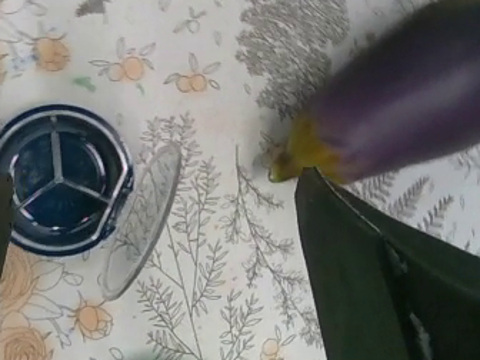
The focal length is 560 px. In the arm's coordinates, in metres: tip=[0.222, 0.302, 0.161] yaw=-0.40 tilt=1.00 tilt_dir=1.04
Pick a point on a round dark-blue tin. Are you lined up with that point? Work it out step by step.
Round dark-blue tin: at (66, 160)
Spot straight below the gripper: (105, 181)
Error right in the image ≈ -0.020 m
Error up in the image ≈ 0.011 m
Image right, in the arm's axes = (cos(yaw), sin(yaw)) = (cos(-0.40), sin(-0.40)) = (0.921, -0.389)
Image up, in the arm's axes = (-sin(yaw), cos(yaw)) = (0.389, 0.921)
Move = error right × image right + error up × image up = -0.020 × (0.921, -0.389) + 0.011 × (0.389, 0.921) = (-0.014, 0.018) m
New position = tip + move = (0.222, 0.302) + (-0.014, 0.018) = (0.208, 0.320) m
Distance to move = √((-0.014)² + 0.018²) = 0.023 m
Lined up (within 0.02 m)? 0.023 ≥ 0.02, so no
